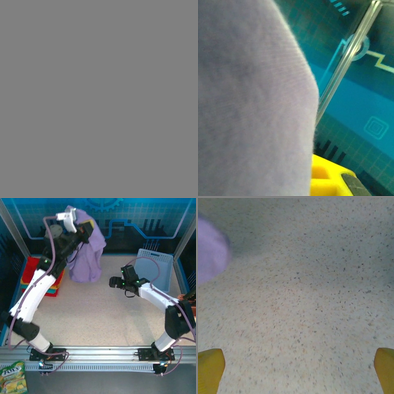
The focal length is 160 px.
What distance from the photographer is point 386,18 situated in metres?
0.67

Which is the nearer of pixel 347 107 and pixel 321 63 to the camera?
pixel 321 63

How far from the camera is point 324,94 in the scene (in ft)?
2.59

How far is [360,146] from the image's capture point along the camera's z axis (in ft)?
2.29

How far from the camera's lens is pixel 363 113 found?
2.298ft

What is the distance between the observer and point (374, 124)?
0.67m

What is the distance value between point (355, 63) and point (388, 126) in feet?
0.99

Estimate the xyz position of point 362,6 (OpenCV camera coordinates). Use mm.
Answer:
(270, -373, 664)

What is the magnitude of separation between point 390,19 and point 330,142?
58.8cm

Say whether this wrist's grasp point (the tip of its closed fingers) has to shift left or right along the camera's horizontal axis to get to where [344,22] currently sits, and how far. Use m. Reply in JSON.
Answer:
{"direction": "right", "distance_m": 0.198}

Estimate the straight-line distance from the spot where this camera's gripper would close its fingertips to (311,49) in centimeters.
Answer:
55.7

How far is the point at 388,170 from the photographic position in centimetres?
62.3

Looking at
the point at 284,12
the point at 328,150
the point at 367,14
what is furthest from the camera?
the point at 328,150

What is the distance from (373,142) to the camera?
2.183 ft

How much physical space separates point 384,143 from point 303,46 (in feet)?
1.60

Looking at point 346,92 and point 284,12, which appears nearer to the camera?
point 284,12

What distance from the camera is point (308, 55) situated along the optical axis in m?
0.61

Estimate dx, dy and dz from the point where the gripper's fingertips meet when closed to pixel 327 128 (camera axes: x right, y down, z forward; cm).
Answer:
(16.0, 11.7, 71.1)

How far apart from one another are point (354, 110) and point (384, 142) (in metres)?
0.17

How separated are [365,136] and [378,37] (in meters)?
0.42

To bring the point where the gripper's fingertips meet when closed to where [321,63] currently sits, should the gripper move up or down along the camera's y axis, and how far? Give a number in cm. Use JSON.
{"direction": "up", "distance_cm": 18.1}

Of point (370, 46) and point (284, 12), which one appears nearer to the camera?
point (284, 12)

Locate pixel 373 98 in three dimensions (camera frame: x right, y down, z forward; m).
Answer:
(0.319, 0.003, 0.678)

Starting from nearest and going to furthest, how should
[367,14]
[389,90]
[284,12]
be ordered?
[284,12] < [389,90] < [367,14]

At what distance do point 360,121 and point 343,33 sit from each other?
0.38m

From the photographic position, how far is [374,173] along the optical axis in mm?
655

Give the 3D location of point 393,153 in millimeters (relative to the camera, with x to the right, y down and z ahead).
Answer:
(364, 208, 616)
